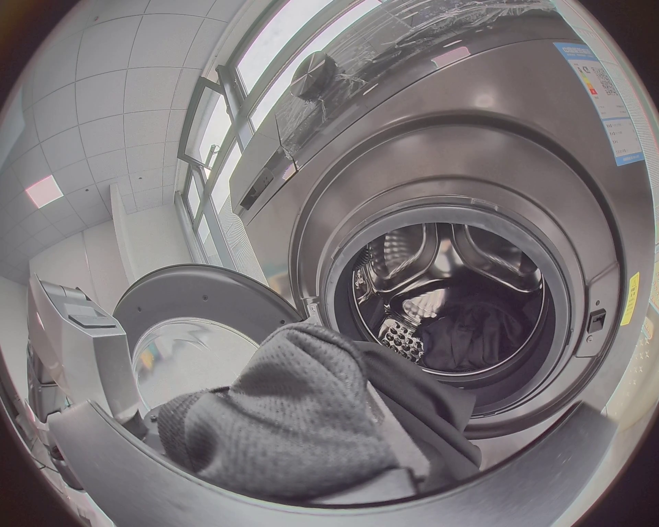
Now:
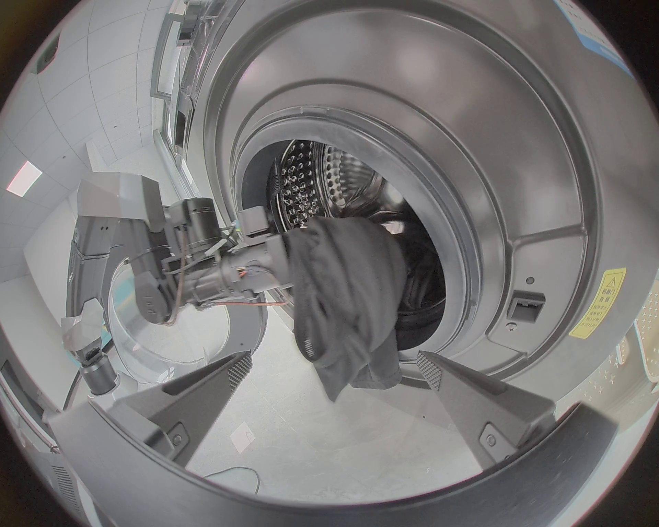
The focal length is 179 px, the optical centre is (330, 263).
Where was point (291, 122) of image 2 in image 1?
[458, 209]
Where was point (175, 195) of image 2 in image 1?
[189, 257]
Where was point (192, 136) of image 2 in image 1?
[275, 199]
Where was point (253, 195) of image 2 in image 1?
[347, 268]
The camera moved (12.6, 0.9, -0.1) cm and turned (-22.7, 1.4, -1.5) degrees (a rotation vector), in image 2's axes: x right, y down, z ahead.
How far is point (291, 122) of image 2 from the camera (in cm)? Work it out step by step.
Match in image 1: (458, 209)
Lens distortion: too large to triangulate
Depth ≈ 9.8 cm
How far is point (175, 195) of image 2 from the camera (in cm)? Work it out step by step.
Match in image 1: (189, 257)
Lens distortion: too large to triangulate
Depth ≈ 241.6 cm
